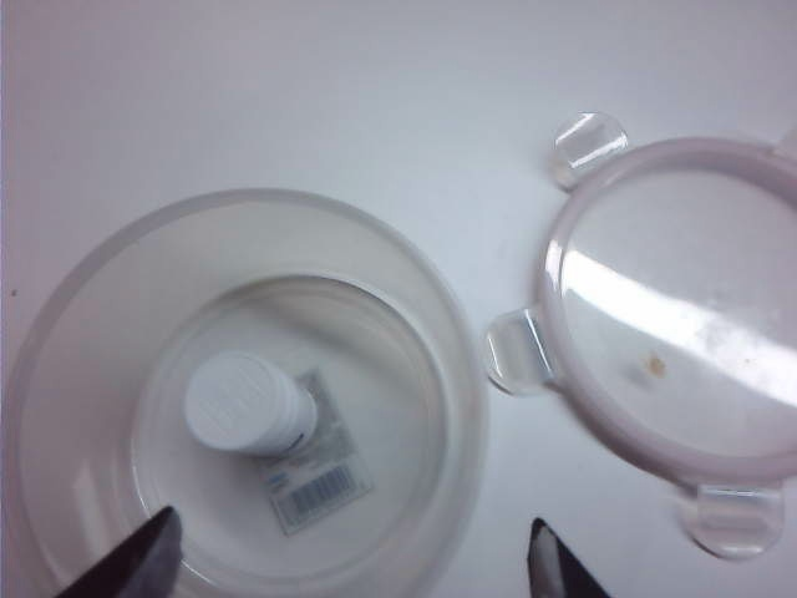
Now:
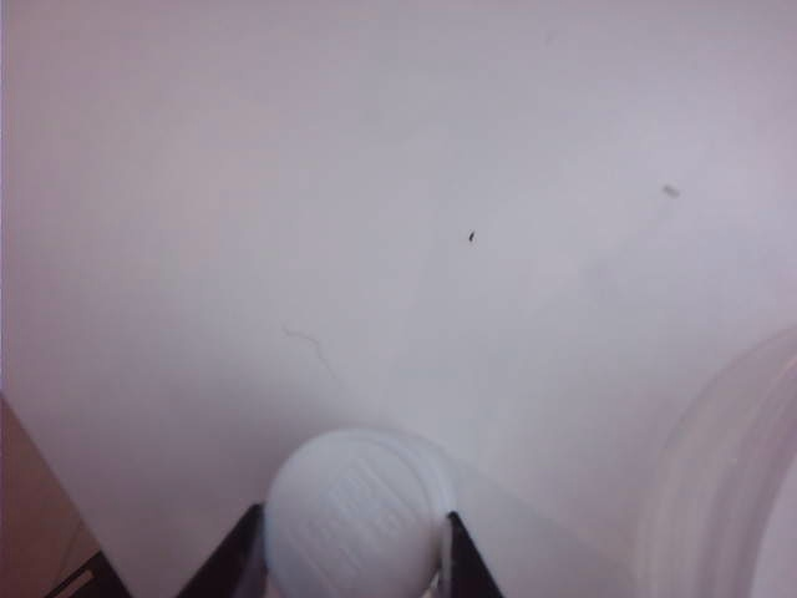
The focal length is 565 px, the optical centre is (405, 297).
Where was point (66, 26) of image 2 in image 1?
out of view
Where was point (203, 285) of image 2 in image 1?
out of view
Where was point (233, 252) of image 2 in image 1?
out of view
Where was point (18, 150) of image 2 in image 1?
out of view
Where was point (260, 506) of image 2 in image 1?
on the gripper
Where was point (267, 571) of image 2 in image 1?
on the gripper
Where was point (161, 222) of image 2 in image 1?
out of view
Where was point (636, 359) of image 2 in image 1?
[121, 346]
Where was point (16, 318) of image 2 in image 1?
out of view
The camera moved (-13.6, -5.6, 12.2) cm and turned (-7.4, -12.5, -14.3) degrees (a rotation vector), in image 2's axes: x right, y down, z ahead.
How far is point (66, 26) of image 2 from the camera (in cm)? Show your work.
In image 1: out of view, so can't triangulate
Depth by eye ~ 23.9 cm
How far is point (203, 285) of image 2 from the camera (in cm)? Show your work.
In image 1: out of view, so can't triangulate
Depth by eye ~ 19.8 cm
